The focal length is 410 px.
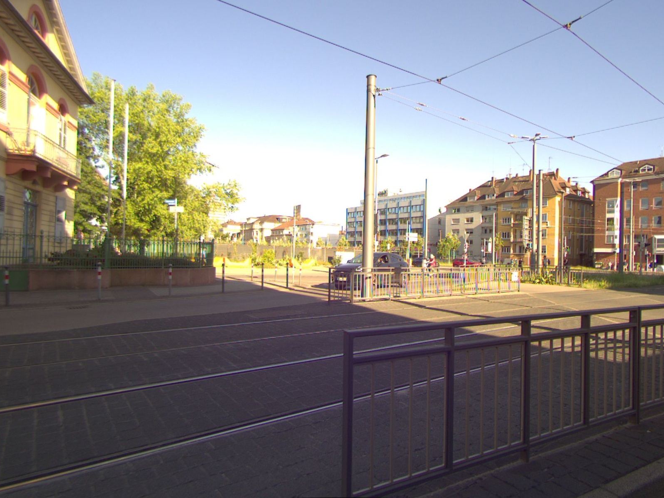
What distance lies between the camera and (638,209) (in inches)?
2931

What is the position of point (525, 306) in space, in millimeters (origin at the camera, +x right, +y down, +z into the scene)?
(5248, 1503, 10957)

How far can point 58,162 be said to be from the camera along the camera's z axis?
63.3 ft

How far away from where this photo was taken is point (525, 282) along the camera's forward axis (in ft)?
64.4

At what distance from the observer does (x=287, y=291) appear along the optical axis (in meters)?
14.4

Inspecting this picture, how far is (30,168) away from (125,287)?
6442 mm

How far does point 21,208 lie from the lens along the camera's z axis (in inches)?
650

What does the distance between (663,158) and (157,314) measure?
94345mm

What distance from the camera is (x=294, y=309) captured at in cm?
960

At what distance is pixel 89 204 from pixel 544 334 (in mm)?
51382

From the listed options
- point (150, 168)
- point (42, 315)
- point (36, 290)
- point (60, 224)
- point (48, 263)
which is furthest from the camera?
point (150, 168)

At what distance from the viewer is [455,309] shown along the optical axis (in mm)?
10137

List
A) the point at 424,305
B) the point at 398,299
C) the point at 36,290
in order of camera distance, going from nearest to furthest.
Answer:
the point at 424,305 < the point at 398,299 < the point at 36,290

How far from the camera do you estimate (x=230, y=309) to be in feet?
30.7

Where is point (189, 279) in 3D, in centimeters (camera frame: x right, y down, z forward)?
(-571, 119, 1653)

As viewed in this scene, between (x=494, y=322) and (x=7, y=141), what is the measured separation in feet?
55.8

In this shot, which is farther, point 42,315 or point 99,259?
point 99,259

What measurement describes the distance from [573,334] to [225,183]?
5538 centimetres

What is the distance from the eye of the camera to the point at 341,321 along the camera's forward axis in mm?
8099

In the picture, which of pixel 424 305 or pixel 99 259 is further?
pixel 99 259

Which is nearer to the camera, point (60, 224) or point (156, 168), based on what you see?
point (60, 224)

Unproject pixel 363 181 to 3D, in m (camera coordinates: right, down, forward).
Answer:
(0.93, -1.90, 12.02)

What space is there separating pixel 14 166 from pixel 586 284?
24394mm
